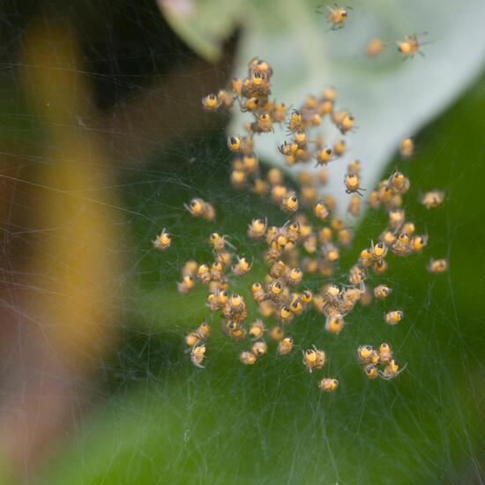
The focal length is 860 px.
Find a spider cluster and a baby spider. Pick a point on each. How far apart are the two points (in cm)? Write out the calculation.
Spider cluster: pixel (299, 235), depth ≈ 7.5 cm
Baby spider: pixel (335, 15), depth ≈ 7.8 cm
Offset across the image ≈ 2.0 cm
Depth offset = 7.8 - 7.5 = 0.3 cm
Straight-line distance = sqrt(offset across the image^2 + depth offset^2) = sqrt(2.0^2 + 0.3^2) = 2.0 cm
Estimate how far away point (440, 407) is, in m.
0.076
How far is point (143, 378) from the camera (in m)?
0.077
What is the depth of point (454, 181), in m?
0.074
